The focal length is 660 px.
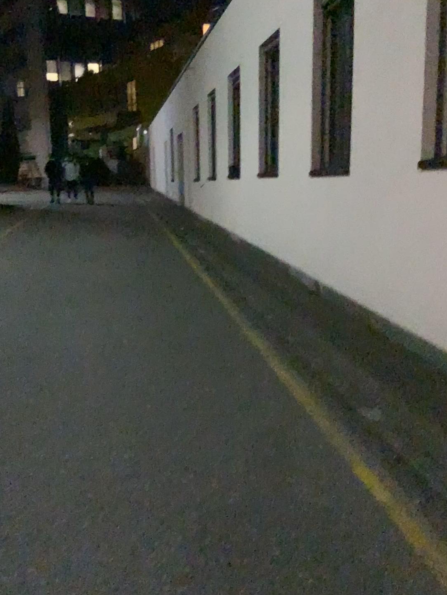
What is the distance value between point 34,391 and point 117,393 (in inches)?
20.5

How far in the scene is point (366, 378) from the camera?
172 inches

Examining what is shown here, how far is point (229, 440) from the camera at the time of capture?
11.2 ft

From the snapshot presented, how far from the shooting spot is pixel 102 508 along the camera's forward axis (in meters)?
2.69

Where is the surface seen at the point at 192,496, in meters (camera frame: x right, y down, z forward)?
(-0.13, 0.86, 2.83)

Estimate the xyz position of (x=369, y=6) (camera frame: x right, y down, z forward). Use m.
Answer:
(1.08, -2.16, 4.96)

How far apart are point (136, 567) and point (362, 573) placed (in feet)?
2.63

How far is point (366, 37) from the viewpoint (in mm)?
5045

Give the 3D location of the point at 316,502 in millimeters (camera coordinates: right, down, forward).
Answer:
(397, 878, 2830)

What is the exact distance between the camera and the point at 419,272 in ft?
14.8

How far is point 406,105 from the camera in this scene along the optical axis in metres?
4.60

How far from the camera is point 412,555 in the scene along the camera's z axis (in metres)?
2.48

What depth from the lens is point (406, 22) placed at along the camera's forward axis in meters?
4.50

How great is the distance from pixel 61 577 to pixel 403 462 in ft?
5.70

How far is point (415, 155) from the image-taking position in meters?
4.58

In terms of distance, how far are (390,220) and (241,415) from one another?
2.03 meters
